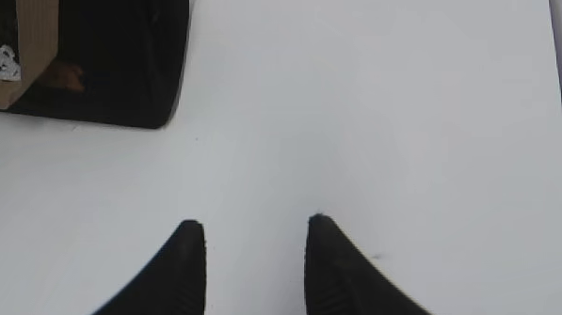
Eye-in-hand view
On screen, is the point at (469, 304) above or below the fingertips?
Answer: below
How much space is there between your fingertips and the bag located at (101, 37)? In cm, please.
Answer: roughly 27.6 cm
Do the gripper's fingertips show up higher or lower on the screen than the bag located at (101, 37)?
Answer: lower
